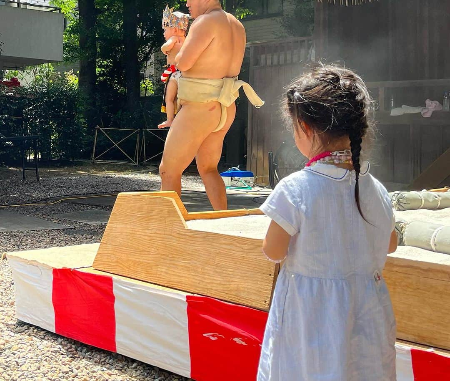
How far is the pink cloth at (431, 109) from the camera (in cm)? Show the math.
Endpoints: (422, 109), (441, 109)
Real size ~ 26.5 cm
Size in the image = 441 - 422 = 19 px
Focal length ~ 580 px
Distance = focal length * real size / size in the image = 580 * 26.5 / 19 = 808.9 cm
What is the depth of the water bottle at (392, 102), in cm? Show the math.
Endpoints: (391, 95), (391, 111)
Real size ~ 24.2 cm
Size in the image = 111 - 95 = 16 px
Distance = focal length * real size / size in the image = 580 * 24.2 / 16 = 877.2 cm
